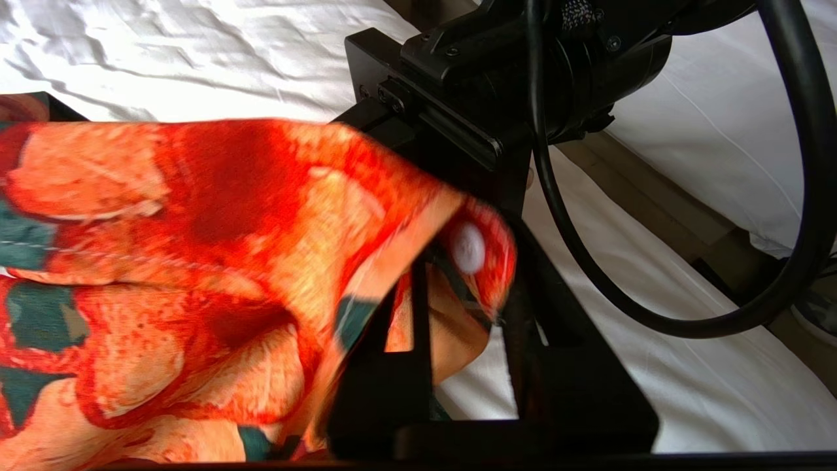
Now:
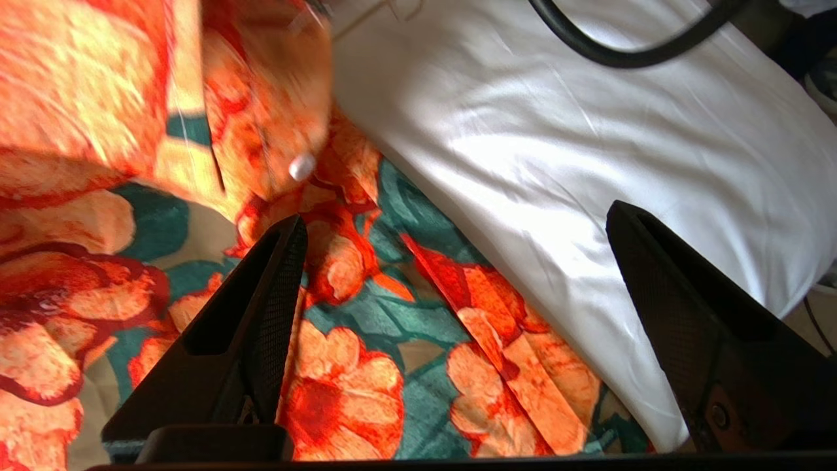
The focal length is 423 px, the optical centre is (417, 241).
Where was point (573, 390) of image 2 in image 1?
out of view
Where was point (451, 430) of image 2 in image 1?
out of view
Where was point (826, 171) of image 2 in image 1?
[823, 429]
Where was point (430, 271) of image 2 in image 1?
out of view
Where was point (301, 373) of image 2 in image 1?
out of view
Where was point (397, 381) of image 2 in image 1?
out of view
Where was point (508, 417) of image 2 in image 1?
out of view
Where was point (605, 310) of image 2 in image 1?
out of view
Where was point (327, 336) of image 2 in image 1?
out of view
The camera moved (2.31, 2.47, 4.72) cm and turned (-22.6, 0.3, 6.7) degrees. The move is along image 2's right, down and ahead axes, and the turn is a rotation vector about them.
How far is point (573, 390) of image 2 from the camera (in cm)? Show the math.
Same point in image 1: out of view, so can't triangulate
Depth ≈ 24.3 cm
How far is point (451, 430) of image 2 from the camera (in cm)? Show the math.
Same point in image 1: out of view, so can't triangulate
Depth ≈ 23.2 cm
